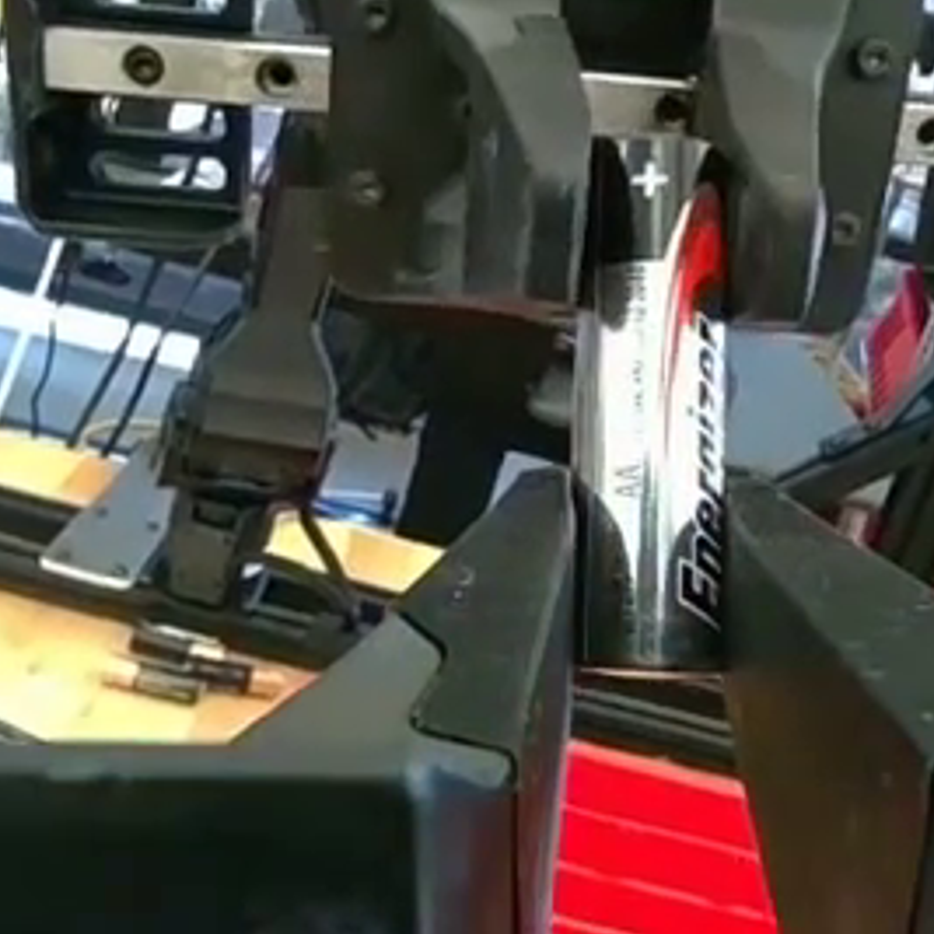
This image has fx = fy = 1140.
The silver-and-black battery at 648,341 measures thirteen millimetres across.
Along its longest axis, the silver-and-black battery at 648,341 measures fifty millimetres.
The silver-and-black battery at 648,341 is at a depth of one hundred two millimetres.
